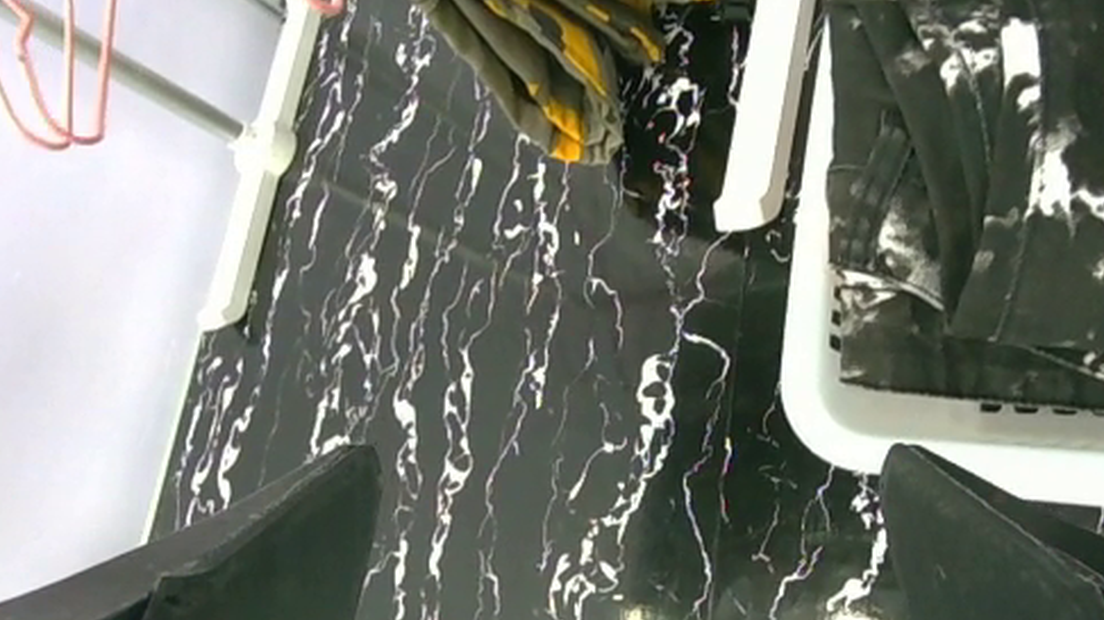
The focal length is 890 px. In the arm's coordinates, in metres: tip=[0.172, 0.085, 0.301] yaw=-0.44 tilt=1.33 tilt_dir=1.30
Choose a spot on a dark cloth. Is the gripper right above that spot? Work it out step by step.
Dark cloth: at (1091, 187)
Where the gripper would land: (1040, 616)
Offset right in the picture ≈ 0.065 m
Offset up in the picture ≈ 0.123 m
Picture right, in the arm's axes = (cos(yaw), sin(yaw)) = (cos(-0.44), sin(-0.44)) = (0.905, -0.426)
Picture up, in the arm's axes = (-sin(yaw), cos(yaw)) = (0.426, 0.905)
Move = offset right × picture right + offset up × picture up = 0.065 × (0.905, -0.426) + 0.123 × (0.426, 0.905) = (0.111, 0.084) m
Target = tip + move = (0.172, 0.085) + (0.111, 0.084) = (0.283, 0.169) m
Distance to move = √(0.111² + 0.084²) = 0.139 m
Lined up (within 0.02 m)? 0.139 ≥ 0.02, so no
